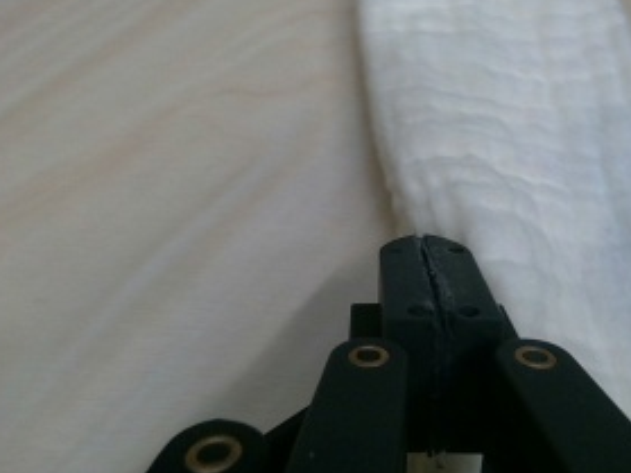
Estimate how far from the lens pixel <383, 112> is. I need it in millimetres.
It's about 126mm away.
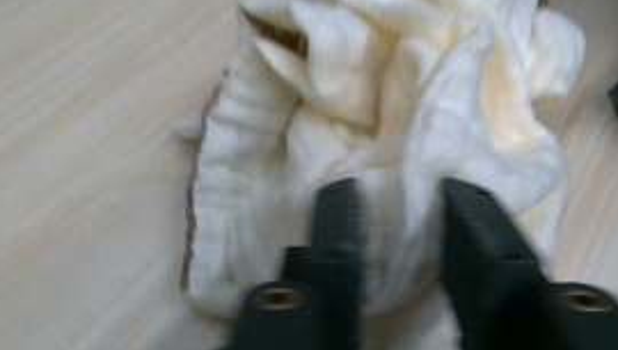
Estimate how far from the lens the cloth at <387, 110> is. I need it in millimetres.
It's about 124mm away.
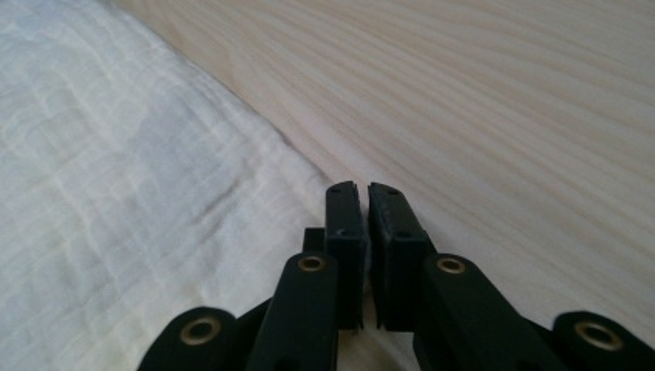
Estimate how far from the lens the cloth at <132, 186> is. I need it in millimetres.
It's about 130mm away.
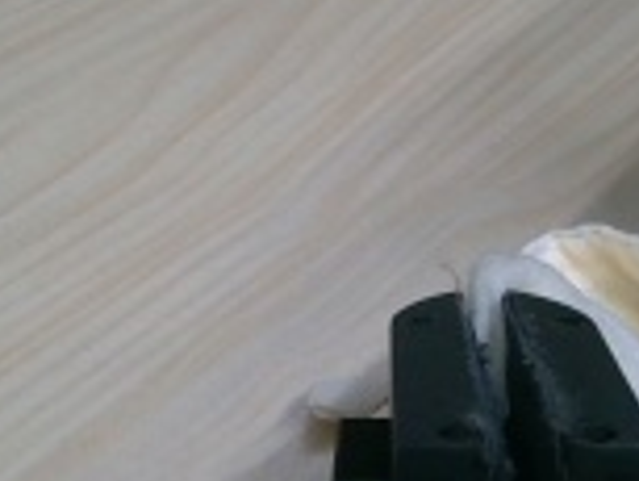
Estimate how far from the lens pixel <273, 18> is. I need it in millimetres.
It's about 297mm away.
